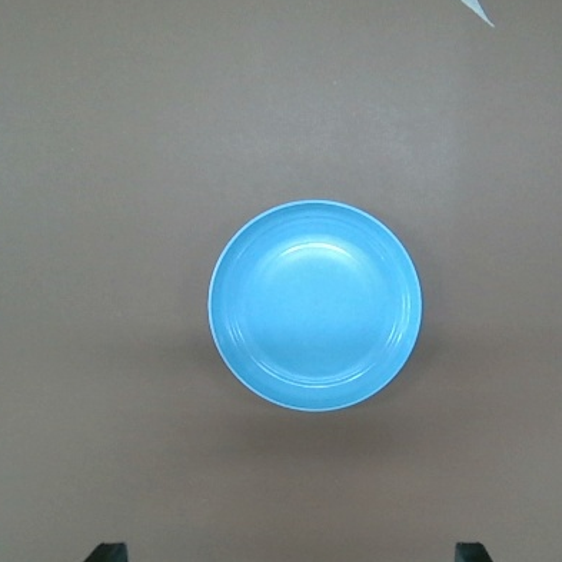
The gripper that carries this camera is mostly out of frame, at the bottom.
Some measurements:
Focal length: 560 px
The distance separating the blue plate at <315, 292> from the fingertips is 382 mm.
